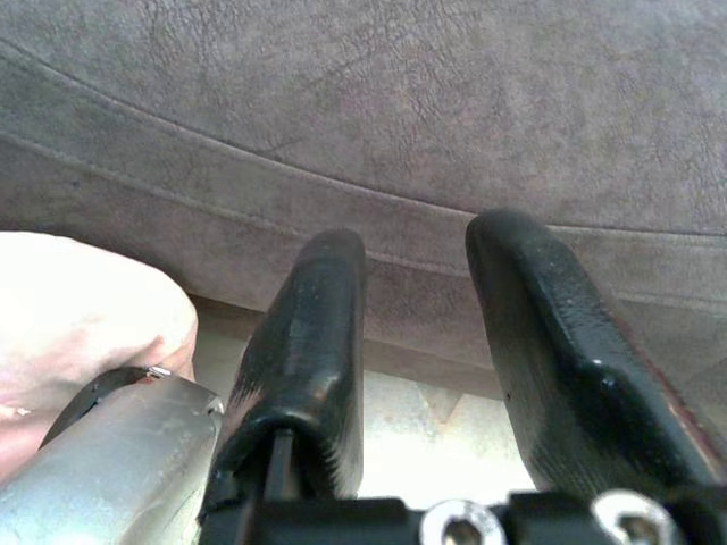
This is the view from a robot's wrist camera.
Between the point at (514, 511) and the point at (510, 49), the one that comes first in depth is the point at (514, 511).
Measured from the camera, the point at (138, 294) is 24.7 centimetres away.
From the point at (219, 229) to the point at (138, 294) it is 5.6 centimetres.
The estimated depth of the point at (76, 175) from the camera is 23.0 centimetres.
